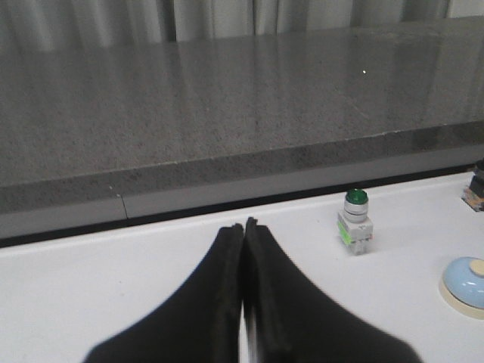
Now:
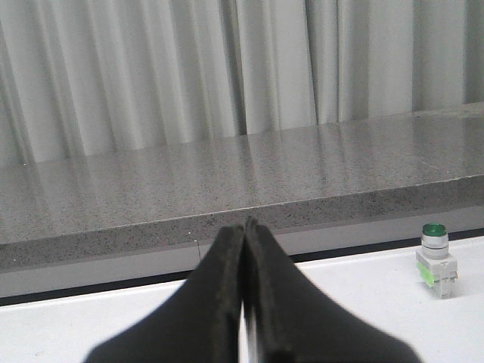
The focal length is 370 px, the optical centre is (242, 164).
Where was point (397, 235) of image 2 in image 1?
[322, 184]
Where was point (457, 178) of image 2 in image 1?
[384, 132]
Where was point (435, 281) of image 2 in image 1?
[351, 242]
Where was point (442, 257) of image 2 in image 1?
[361, 221]
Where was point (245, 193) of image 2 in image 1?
[173, 138]
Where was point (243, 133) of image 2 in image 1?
[172, 39]
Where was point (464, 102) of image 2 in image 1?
[401, 19]
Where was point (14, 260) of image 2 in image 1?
out of view
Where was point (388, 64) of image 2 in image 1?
out of view
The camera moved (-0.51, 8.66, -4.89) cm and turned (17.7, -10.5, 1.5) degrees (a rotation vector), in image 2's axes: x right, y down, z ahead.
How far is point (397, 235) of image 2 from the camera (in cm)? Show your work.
In image 1: (322, 184)
Lens distortion: small
Without the rotation = (322, 184) rotated by (-17.7, 10.5, -1.5) degrees = (408, 307)
Parallax in y = 307 − 235 = 72 px
Pixels from centre = 307 − 164 = 143 px
Depth = (focal length × move down − pixels from centre × move ahead) / parallax = (370 × 8.66 − 143 × (-4.89)) / 72 = (3204.2 − (-699.27)) / 72 = 3903.47 / 72 = 54.2 cm
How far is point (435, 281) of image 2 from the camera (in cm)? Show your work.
In image 1: (351, 242)
Lens distortion: small
Without the rotation = (351, 242) rotated by (-17.7, 10.5, -1.5) degrees = (455, 383)
Parallax in y = 383 − 281 = 102 px
Pixels from centre = 383 − 164 = 219 px
Depth = (focal length × move down − pixels from centre × move ahead) / parallax = (370 × 8.66 − 219 × (-4.89)) / 102 = (3204.2 − (-1070.91)) / 102 = 4275.11 / 102 = 41.9 cm
